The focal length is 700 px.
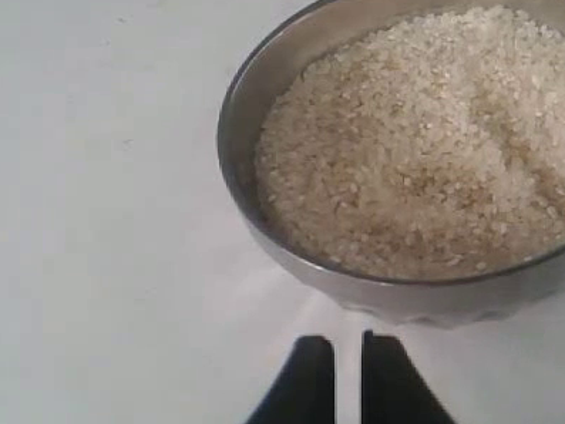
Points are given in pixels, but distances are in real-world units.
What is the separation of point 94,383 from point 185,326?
1.82 inches

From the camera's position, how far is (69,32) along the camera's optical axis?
495 mm

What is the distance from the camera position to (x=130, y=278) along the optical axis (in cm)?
36.1

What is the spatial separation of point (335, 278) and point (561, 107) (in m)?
0.141

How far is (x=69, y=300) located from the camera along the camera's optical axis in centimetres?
36.0

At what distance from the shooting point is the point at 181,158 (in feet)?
1.323

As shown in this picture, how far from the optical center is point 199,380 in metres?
0.317

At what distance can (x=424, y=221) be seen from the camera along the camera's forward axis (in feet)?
0.982

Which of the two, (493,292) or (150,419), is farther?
(150,419)

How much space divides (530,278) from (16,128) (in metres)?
0.333

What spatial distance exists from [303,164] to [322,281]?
82mm

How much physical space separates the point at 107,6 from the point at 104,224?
193mm

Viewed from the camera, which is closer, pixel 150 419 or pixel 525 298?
pixel 525 298

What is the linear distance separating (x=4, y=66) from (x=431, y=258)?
1.103 ft

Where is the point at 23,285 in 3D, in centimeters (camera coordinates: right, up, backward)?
(-13.1, -3.7, -37.2)

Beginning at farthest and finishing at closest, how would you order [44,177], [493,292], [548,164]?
[44,177] → [548,164] → [493,292]

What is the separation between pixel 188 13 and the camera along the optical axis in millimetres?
481

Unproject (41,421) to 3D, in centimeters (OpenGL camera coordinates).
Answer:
(-10.5, -9.2, -32.1)

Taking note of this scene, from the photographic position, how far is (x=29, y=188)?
0.413 metres

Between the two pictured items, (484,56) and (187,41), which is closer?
(484,56)

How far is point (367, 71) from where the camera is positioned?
1.132ft

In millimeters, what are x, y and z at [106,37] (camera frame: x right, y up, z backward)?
(-118, 118, -483)

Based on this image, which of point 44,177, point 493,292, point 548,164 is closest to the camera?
point 493,292
